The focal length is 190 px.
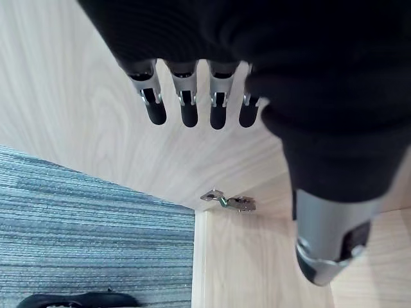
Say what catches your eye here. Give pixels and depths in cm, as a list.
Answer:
- wood panel [77, 96]: 19.4 cm

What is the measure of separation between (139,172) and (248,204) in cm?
20.9

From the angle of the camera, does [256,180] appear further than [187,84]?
Yes

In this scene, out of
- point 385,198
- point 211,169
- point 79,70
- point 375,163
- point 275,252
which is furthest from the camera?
point 275,252

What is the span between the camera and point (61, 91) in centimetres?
19.2

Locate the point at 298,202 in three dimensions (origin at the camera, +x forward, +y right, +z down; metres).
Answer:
(0.061, 0.027, 0.013)

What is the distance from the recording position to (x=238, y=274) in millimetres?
413

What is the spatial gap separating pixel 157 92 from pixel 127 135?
12.7 centimetres

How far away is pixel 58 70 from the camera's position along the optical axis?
0.558 feet

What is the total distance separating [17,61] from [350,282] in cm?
69.5

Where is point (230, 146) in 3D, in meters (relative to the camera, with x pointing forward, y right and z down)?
(0.219, 0.021, -0.015)

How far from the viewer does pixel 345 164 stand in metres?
0.05

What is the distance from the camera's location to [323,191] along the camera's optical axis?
0.05 meters

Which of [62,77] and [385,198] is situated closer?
[62,77]

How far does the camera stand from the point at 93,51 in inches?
5.85

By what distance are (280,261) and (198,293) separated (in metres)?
0.21

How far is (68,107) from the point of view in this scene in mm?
212

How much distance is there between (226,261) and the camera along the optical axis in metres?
0.41
